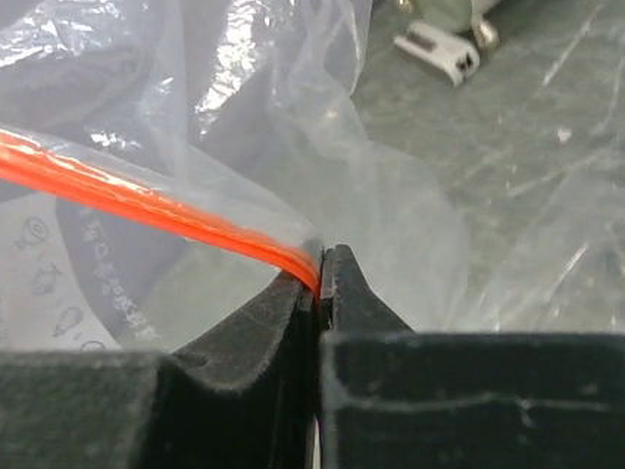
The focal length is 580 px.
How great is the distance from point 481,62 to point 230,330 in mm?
526

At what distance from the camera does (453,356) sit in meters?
0.038

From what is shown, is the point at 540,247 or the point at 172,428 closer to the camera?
the point at 172,428

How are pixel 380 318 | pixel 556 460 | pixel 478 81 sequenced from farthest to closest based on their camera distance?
1. pixel 478 81
2. pixel 380 318
3. pixel 556 460

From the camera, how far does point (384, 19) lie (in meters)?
0.681

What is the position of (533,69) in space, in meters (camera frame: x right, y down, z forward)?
(0.204, -0.152, 0.511)

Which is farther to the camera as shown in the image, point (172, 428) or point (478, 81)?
point (478, 81)

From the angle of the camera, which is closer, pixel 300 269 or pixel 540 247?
pixel 300 269

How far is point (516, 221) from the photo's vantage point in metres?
0.441

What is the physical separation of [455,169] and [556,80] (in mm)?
121

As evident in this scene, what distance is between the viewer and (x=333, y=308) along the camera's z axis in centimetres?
10.3

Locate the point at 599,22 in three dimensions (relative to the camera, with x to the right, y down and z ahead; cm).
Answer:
(26.2, -19.3, 49.6)

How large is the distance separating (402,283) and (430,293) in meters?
0.027

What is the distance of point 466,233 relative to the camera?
1.508ft

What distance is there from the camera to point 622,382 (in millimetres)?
36

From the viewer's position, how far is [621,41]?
0.472 meters

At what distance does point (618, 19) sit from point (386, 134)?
23.7cm

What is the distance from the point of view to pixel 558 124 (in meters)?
0.465

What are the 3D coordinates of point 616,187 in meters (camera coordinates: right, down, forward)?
(0.223, -0.034, 0.408)

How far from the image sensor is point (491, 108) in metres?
0.515

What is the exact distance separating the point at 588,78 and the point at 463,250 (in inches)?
7.38

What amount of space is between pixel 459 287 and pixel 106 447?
0.418 meters

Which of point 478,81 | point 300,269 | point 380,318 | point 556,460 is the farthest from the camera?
point 478,81
